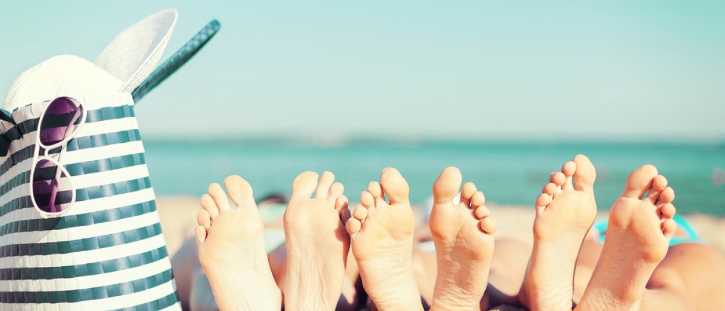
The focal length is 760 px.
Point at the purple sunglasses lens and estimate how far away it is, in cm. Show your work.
Position in the image: (51, 187)
Endpoints: (41, 160), (59, 212)
Apparent size = √((59 - 41)² + (212 - 160)²) = 55 px
True size ≈ 6.1 cm
Depth = focal length × true size / apparent size = 760 × 6.1 / 55 = 84.3 cm
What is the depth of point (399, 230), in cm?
88.4
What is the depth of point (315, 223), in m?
0.911
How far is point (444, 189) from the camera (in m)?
0.855
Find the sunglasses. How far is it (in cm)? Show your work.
Position in the image: (50, 168)
Endpoints: (46, 217), (63, 97)
Apparent size = √((63 - 46)² + (217 - 97)²) = 121 px
True size ≈ 13.6 cm
Depth = focal length × true size / apparent size = 760 × 13.6 / 121 = 85.4 cm
